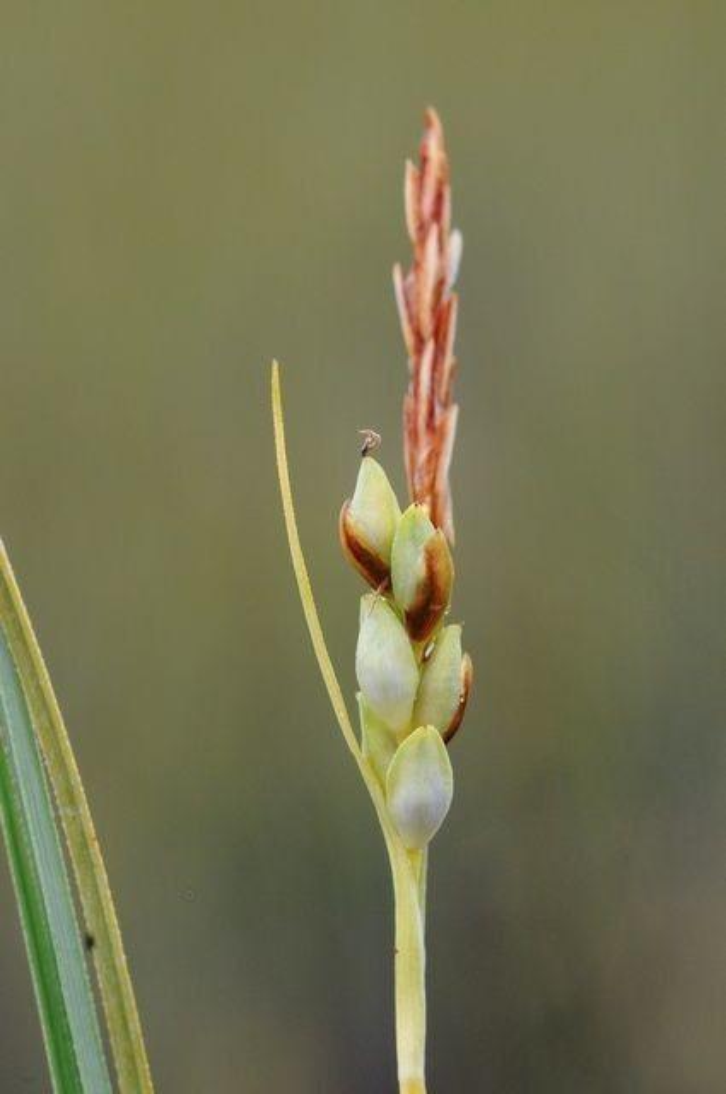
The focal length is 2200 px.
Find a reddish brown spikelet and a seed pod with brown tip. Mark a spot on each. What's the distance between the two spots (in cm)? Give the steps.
Reddish brown spikelet: pixel (431, 329), depth: about 5.3 cm
Seed pod with brown tip: pixel (421, 573), depth: about 5.5 cm
Difference across the image: about 0.6 cm
Depth difference = 5.5 - 5.3 = 0.2 cm
Distance = sqrt(difference across the image^2 + depth difference^2) = sqrt(0.6^2 + 0.2^2) = 0.6 cm
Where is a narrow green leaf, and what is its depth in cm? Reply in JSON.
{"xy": [313, 621], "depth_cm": 5.7}
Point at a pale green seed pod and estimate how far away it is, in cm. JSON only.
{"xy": [385, 664], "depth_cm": 5.7}
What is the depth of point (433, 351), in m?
0.053
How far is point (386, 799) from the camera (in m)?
0.058
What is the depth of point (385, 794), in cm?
5.8
